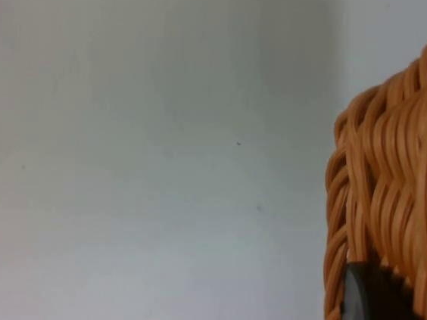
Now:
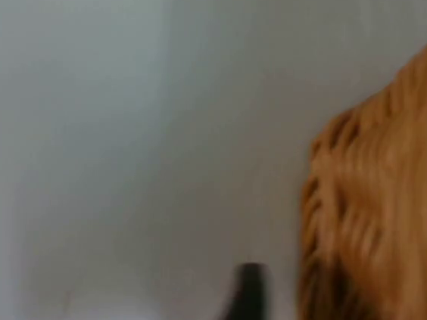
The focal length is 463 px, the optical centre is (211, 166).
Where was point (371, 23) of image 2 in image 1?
[183, 0]
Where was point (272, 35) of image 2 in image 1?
[134, 3]
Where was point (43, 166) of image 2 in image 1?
[44, 44]
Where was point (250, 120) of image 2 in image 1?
[126, 36]
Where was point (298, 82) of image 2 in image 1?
[148, 22]
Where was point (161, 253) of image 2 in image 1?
[89, 83]
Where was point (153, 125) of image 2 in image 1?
[84, 33]
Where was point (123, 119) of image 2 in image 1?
[73, 30]
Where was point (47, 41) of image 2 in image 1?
[45, 1]
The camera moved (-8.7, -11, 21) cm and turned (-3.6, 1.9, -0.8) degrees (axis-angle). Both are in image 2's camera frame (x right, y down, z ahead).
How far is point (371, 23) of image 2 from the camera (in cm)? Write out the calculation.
In image 1: (183, 0)
Lens distortion: small
With the camera's turn undone = (183, 0) rotated by (3.6, -1.9, 0.8) degrees = (169, -35)
Disparity in x = 169 - 371 = -202 px
Pixels from centre = 169 - 211 = -42 px
Depth = (focal length * move right - pixels from centre * move ahead) / disparity = (463 * (-8.7) - (-42) * 21) / (-202) = (-4028.1 - (-882)) / (-202) = -3146.1 / (-202) = 15.6 cm
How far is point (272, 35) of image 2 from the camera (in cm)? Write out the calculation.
In image 1: (134, 3)
Lens distortion: small
With the camera's turn undone = (134, 3) rotated by (3.6, -1.9, 0.8) degrees = (119, -33)
Disparity in x = 119 - 272 = -153 px
Pixels from centre = 119 - 211 = -92 px
Depth = (focal length * move right - pixels from centre * move ahead) / disparity = (463 * (-8.7) - (-92) * 21) / (-153) = (-4028.1 - (-1932)) / (-153) = -2096.1 / (-153) = 13.7 cm
